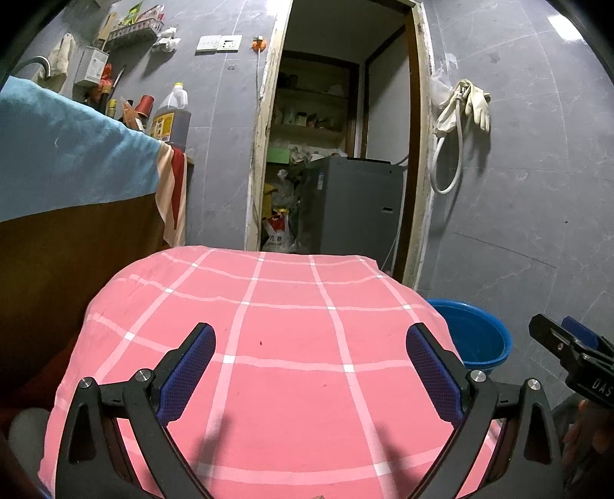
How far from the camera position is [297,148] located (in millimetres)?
1962

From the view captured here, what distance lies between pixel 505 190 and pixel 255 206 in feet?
3.050

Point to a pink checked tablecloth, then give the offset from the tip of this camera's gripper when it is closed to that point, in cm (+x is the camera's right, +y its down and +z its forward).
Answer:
(276, 346), offset (-2.9, 4.7, 7.9)

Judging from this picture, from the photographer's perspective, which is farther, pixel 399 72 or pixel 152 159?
pixel 399 72

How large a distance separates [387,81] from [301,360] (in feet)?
6.507

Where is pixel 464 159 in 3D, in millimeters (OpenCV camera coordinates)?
(679, -430, 795)

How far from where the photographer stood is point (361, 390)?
0.552ft

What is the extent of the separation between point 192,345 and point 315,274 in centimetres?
35.0

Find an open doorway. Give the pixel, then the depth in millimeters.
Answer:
(338, 127), 1957 millimeters

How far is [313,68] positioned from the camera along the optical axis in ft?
5.732

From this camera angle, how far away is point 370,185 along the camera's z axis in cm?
124.6

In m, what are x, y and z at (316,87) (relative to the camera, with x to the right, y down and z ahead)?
(0.071, -1.635, 1.816)

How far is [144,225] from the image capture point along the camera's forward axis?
0.403 metres

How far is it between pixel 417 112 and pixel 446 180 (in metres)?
0.357

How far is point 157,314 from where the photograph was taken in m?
0.215

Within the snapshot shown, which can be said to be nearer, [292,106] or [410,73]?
[410,73]

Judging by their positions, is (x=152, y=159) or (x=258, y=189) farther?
(x=258, y=189)

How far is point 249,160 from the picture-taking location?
748mm

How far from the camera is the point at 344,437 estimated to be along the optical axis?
0.405 feet
